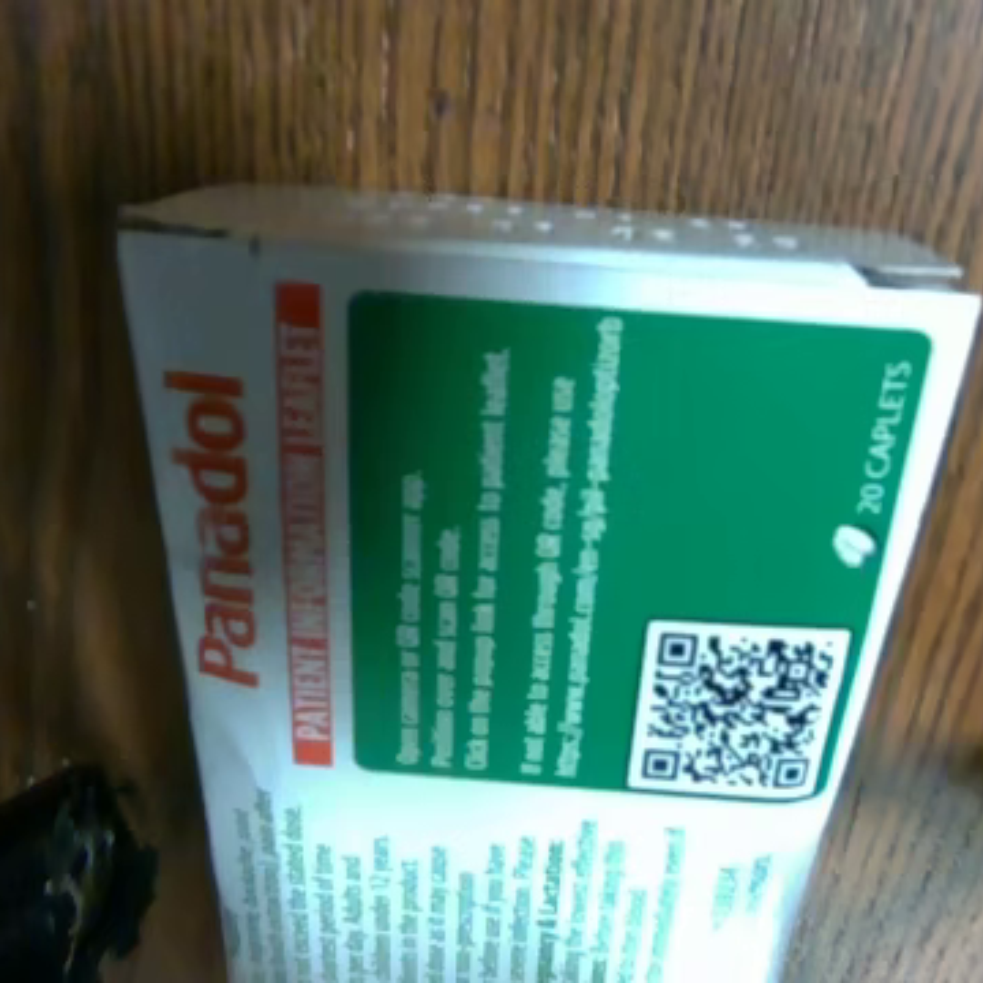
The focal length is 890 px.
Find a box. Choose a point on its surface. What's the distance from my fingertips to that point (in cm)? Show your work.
Where the fingertips would meet: at (544, 813), depth ≈ 9.5 cm
Box: at (544, 432), depth ≈ 5.3 cm
Ahead = object depth - fingertip depth = 5.3 - 9.5 = -4.2 cm
Right of the fingertips ≈ 0.0 cm
Down from the fingertips ≈ -3.8 cm
Straight-line distance = √(ahead² + right² + down²) = √((-4.2)² + 0.0² + (-3.8)²) = 5.7 cm
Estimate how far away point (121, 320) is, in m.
0.081
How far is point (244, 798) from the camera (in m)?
0.066
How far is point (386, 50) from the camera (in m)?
0.072
